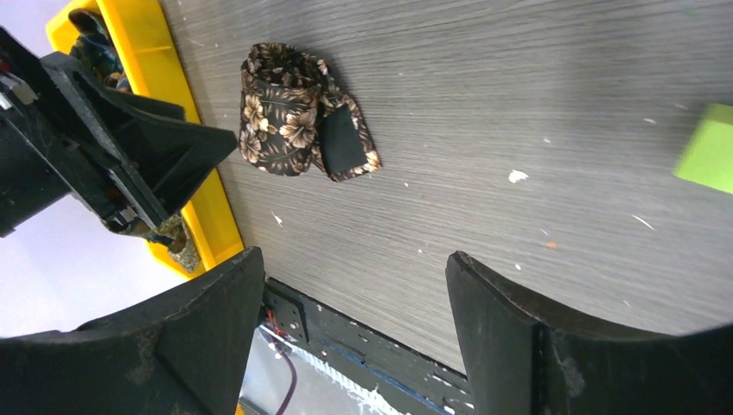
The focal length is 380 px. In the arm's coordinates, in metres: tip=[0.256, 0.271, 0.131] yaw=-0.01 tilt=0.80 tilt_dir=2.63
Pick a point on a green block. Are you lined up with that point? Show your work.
Green block: at (706, 162)
Spot straight below the gripper: (489, 168)
Gap right in the image ≈ 0.093 m
Gap up in the image ≈ 0.037 m
Image right, in the arm's axes = (cos(yaw), sin(yaw)) = (cos(-0.01), sin(-0.01)) = (1.000, -0.010)
Image up, in the arm's axes = (-sin(yaw), cos(yaw)) = (0.010, 1.000)
Move = gap right * image right + gap up * image up = 0.093 * (1.000, -0.010) + 0.037 * (0.010, 1.000) = (0.093, 0.036) m
Goal = tip + move = (0.256, 0.271) + (0.093, 0.036) = (0.349, 0.307) m
Length of the move = sqrt(0.093^2 + 0.036^2) = 0.100 m
Lined up (within 0.02 m)? 0.100 >= 0.02, so no
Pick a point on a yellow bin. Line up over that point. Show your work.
Yellow bin: at (136, 22)
Spot straight below the gripper: (489, 168)
Gap right in the image ≈ -0.368 m
Gap up in the image ≈ 0.072 m
Image right, in the arm's axes = (cos(yaw), sin(yaw)) = (cos(-0.01), sin(-0.01)) = (1.000, -0.010)
Image up, in the arm's axes = (-sin(yaw), cos(yaw)) = (0.010, 1.000)
Move = gap right * image right + gap up * image up = -0.368 * (1.000, -0.010) + 0.072 * (0.010, 1.000) = (-0.367, 0.076) m
Goal = tip + move = (0.256, 0.271) + (-0.367, 0.076) = (-0.111, 0.347) m
Length of the move = sqrt((-0.367)^2 + 0.076^2) = 0.375 m
Already lined up (within 0.02 m)? 0.375 >= 0.02, so no
